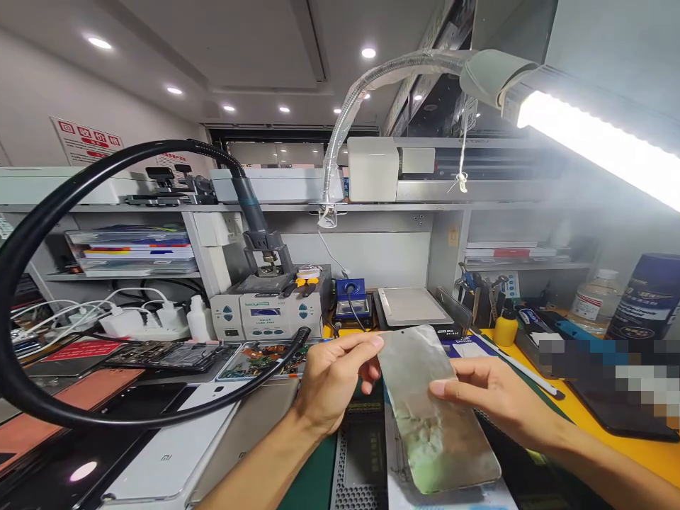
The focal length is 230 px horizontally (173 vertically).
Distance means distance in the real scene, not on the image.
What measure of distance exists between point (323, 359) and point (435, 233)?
524 mm

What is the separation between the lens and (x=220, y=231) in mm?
487

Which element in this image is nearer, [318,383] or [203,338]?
[318,383]

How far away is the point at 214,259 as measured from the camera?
52.3cm

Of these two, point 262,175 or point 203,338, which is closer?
point 262,175

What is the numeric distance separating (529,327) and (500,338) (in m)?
0.08

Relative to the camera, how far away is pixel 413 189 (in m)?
0.41

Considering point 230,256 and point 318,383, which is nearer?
point 318,383

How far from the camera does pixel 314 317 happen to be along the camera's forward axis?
0.44 meters

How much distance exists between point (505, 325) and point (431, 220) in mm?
374

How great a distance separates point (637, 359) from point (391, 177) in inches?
22.41

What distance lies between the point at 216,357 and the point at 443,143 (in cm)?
66.6

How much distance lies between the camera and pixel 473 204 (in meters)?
0.41

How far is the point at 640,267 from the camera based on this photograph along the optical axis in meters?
0.32

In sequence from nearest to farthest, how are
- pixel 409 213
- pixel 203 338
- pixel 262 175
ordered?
pixel 262 175 → pixel 203 338 → pixel 409 213

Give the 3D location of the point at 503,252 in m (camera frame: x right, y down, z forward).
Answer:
(0.346, -0.008, 0.433)

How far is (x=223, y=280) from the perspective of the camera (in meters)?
0.54

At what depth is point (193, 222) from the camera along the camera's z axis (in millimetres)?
475

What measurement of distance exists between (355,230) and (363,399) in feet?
1.61

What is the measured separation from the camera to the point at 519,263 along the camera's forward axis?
46.3cm

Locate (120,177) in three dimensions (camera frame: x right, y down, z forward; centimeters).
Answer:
(-40.8, -19.6, 49.8)

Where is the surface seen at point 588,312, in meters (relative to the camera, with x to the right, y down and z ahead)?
(0.520, 0.160, 0.401)

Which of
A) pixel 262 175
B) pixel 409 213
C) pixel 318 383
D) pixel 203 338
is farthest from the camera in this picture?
pixel 409 213
